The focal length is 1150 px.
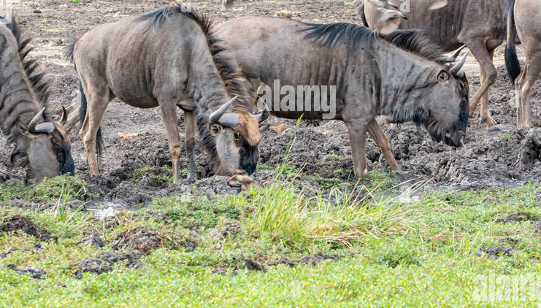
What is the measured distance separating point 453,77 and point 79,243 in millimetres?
3893

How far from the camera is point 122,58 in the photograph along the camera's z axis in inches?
381

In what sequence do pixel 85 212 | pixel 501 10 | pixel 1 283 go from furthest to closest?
pixel 501 10 → pixel 85 212 → pixel 1 283

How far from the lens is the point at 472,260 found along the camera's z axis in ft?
23.3

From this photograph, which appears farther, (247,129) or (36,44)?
(36,44)

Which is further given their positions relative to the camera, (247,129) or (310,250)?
(247,129)

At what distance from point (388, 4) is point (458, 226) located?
4314 mm

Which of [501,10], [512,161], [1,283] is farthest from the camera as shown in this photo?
[501,10]

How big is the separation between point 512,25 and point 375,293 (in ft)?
20.3

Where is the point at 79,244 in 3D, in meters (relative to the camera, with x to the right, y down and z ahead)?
(-1.21, 0.58, 7.35)

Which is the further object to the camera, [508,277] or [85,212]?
[85,212]

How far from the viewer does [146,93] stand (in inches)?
384

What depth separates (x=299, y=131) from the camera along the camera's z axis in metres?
11.0

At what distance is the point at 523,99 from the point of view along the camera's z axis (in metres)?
11.4

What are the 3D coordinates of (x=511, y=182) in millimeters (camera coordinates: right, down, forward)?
(2001, 234, 9541)

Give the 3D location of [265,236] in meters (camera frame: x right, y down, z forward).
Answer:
(-0.03, 0.53, 7.49)

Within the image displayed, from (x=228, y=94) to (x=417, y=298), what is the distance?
3547mm

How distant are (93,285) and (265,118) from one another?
336 centimetres

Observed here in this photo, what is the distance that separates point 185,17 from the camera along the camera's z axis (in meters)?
9.55

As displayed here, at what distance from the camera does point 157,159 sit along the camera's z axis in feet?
33.5

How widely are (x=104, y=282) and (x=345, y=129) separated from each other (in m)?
5.34

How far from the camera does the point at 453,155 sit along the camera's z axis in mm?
9961

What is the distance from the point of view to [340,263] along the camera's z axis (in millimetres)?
6989
